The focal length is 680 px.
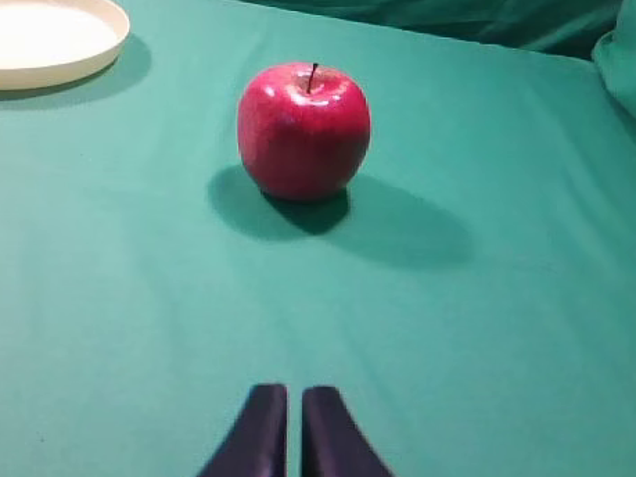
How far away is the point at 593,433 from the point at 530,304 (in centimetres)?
8.1

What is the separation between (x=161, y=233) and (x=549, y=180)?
0.871 feet

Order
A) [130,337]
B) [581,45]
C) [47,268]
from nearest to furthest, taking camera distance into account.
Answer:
[130,337] < [47,268] < [581,45]

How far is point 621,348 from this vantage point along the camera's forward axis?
1.144 feet

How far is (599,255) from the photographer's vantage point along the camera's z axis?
1.348ft

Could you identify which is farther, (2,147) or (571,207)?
(571,207)

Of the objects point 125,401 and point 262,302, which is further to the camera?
point 262,302

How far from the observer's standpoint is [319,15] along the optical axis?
26.61 inches

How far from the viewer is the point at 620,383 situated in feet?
1.082

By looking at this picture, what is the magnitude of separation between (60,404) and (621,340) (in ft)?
0.886

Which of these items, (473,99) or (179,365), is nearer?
(179,365)

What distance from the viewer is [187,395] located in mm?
288

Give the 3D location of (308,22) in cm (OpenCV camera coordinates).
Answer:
(-1.0, -20.7, 66.0)

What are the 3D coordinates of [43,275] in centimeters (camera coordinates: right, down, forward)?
(-13.6, 1.8, 33.4)

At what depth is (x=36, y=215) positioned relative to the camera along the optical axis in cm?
37.1

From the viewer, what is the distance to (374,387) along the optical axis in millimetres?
306

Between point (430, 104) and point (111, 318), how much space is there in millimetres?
329

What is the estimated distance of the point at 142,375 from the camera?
29.3 centimetres

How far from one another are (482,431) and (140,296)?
17.0 cm

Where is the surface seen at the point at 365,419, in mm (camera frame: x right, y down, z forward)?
(20, 77, 291)

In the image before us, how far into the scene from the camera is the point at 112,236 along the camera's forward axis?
36.4 cm

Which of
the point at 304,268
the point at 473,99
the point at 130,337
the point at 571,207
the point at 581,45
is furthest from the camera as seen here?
the point at 581,45

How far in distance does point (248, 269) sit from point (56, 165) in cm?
14.7
